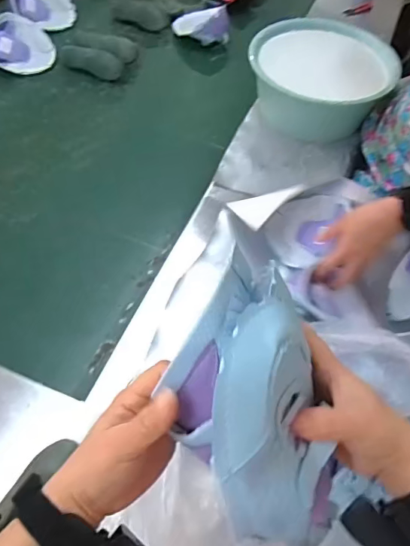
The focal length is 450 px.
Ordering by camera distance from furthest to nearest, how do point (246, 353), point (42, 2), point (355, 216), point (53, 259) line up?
1. point (42, 2)
2. point (53, 259)
3. point (355, 216)
4. point (246, 353)

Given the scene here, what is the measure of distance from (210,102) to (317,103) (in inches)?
11.38

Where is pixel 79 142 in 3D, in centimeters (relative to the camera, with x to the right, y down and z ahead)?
(-26.6, -27.6, 95.9)

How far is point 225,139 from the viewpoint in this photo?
1000mm

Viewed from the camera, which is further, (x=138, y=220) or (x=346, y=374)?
(x=138, y=220)

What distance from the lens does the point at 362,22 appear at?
1585 millimetres

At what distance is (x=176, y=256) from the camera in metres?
0.799

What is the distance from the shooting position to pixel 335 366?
34.3cm

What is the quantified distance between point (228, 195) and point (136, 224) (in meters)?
0.187

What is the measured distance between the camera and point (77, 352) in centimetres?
74.4

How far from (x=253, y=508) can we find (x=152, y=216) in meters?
0.660

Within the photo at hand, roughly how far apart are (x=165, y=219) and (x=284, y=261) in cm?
24.2

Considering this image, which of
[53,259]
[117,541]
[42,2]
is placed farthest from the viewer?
[42,2]

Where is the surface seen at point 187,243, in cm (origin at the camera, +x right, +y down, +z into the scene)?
(-3.1, -5.4, 81.5)

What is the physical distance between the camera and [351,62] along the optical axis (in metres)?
0.976

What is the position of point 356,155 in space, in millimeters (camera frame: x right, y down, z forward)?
(318, -246, 940)

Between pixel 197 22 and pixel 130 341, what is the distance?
0.875m

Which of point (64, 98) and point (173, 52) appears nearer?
point (64, 98)

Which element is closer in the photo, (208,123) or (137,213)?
(137,213)

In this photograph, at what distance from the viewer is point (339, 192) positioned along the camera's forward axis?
77.8 centimetres

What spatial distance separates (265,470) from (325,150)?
2.625 ft

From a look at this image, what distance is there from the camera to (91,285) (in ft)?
2.613

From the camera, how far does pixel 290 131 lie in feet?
3.090
